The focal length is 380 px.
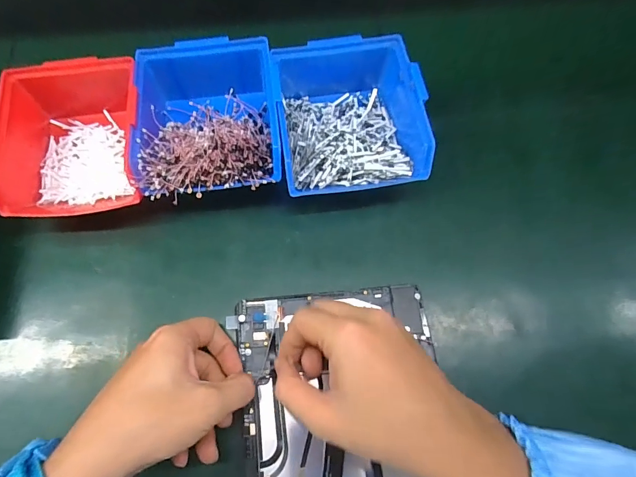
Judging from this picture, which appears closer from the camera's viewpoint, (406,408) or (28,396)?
(406,408)

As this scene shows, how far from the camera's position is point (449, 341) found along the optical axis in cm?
32.2

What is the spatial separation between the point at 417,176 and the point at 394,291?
0.323 feet

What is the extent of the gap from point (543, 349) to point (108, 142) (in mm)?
426

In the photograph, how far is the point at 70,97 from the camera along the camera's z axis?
1.198ft

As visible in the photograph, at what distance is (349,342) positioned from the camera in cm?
22.1

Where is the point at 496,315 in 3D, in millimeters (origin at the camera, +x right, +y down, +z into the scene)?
(146, 63, 332)

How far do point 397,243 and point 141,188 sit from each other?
0.23m

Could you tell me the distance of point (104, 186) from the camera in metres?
0.33

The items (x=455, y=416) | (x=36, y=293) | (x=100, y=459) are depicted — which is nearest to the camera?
(x=100, y=459)

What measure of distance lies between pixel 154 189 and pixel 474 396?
0.30 m

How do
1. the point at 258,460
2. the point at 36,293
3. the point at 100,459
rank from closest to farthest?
the point at 100,459 < the point at 258,460 < the point at 36,293

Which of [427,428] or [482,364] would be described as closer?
[427,428]

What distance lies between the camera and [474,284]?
1.115 ft

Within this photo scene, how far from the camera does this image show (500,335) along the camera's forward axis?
1.072ft

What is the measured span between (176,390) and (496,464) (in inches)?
7.17

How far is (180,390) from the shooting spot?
217 millimetres

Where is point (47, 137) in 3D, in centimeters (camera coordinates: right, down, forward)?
(-27.2, -10.2, 35.5)

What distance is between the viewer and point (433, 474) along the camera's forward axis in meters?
0.21

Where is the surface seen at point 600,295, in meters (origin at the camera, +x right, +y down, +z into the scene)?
(0.229, 0.047, 0.337)

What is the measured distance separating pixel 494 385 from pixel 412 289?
9.6 centimetres

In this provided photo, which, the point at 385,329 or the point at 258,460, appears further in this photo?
the point at 258,460

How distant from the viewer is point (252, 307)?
306mm
